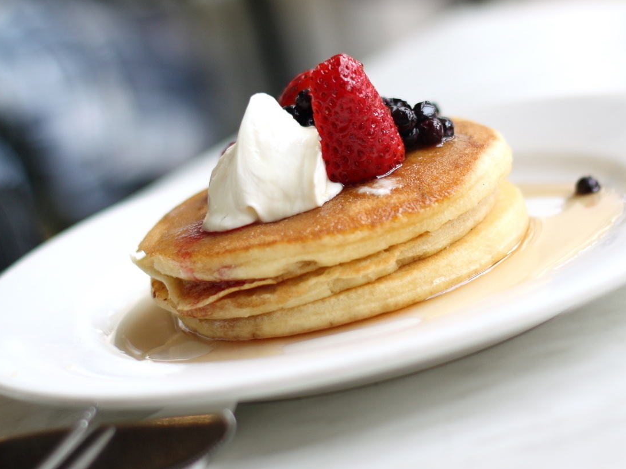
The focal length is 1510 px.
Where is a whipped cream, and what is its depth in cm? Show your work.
Position in the image: (267, 170)
Edge pixels: (217, 231), (303, 127)
Span in pixels = sqrt((303 - 217)^2 + (231 - 127)^2) = 135 px
Physical span ≈ 3.6 cm
Distance from the camera = focal length * physical span / span in pixels = 1510 * 3.6 / 135 = 40.3 cm
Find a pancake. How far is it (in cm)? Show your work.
Position in the image: (334, 220)
Edge pixels: (145, 270), (509, 167)
Span in pixels = sqrt((509 - 145)^2 + (270 - 167)^2) = 378 px
Physical span ≈ 9.6 cm
Distance from the camera = focal length * physical span / span in pixels = 1510 * 9.6 / 378 = 38.3 cm
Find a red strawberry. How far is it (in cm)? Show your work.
Position in the image: (353, 122)
Edge pixels: (329, 58), (372, 177)
Span in pixels = sqrt((372 - 329)^2 + (177 - 58)^2) = 127 px
Physical span ≈ 3.4 cm
Distance from the camera = focal length * physical span / span in pixels = 1510 * 3.4 / 127 = 40.4 cm
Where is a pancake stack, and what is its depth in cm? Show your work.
Position in the image: (343, 247)
Edge pixels: (157, 300), (520, 197)
Span in pixels = sqrt((520 - 157)^2 + (300 - 197)^2) = 377 px
Physical span ≈ 9.6 cm
Distance from the camera = focal length * physical span / span in pixels = 1510 * 9.6 / 377 = 38.5 cm
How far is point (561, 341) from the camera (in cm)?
34.8
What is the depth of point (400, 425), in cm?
33.4
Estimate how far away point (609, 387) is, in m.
0.328
